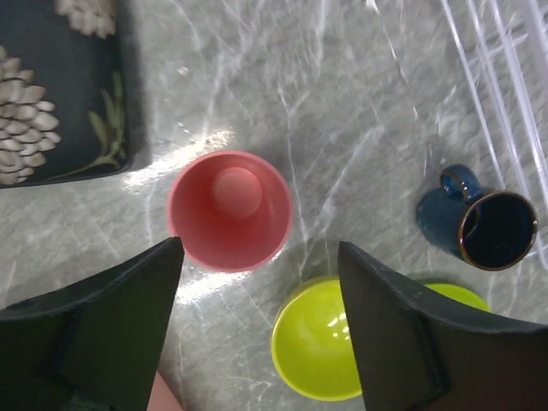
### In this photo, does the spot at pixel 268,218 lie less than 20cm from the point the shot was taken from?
nope

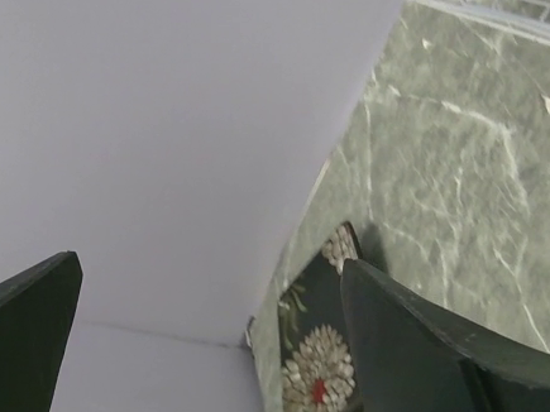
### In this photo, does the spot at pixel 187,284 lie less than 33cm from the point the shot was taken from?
nope

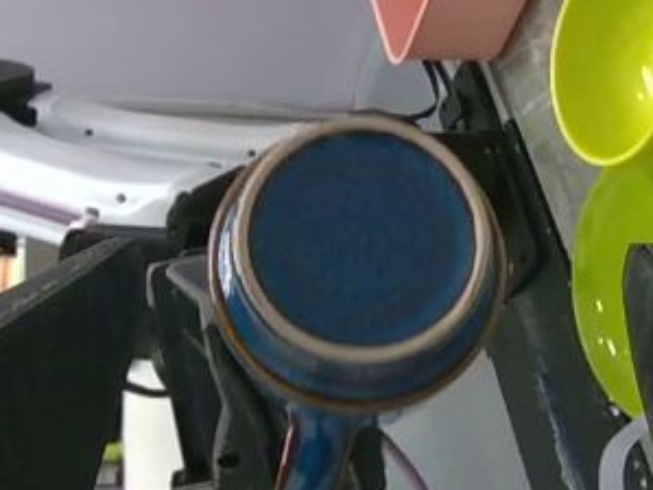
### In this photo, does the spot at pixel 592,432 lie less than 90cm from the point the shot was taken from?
yep

